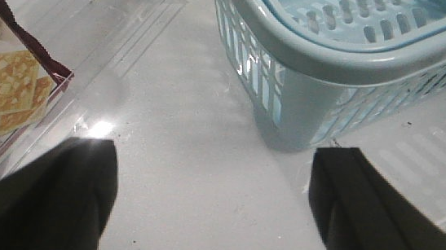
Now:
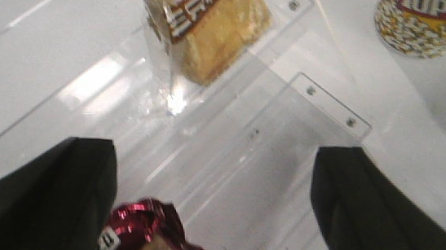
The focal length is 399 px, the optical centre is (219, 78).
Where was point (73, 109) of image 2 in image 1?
out of view
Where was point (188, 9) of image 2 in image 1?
out of view
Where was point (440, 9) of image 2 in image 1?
out of view
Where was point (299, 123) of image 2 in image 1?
out of view
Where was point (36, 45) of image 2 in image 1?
out of view
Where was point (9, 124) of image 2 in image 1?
out of view
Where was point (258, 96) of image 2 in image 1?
out of view
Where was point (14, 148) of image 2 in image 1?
out of view
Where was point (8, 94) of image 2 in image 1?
out of view
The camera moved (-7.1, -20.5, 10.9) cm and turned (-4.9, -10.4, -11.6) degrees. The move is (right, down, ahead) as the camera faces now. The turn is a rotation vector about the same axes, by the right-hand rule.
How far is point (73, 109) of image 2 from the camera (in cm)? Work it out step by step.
In image 1: out of view, so can't triangulate
Depth ≈ 39.9 cm
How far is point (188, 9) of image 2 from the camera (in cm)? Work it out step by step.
In image 1: out of view, so can't triangulate
Depth ≈ 23.5 cm
